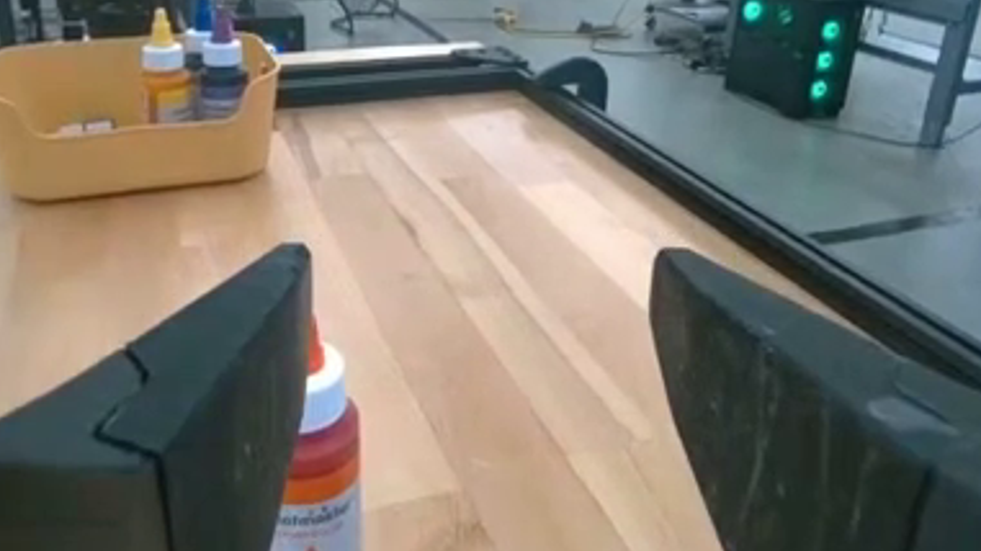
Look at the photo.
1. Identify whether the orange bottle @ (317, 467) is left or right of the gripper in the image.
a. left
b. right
a.
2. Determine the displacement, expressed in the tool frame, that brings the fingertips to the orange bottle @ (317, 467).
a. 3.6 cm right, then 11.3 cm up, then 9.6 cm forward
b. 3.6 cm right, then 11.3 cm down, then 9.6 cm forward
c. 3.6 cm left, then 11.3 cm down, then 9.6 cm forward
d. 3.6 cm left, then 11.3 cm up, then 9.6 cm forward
c.
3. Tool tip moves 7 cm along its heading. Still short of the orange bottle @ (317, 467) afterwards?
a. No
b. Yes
b.
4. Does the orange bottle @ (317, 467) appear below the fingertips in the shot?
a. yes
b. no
a.
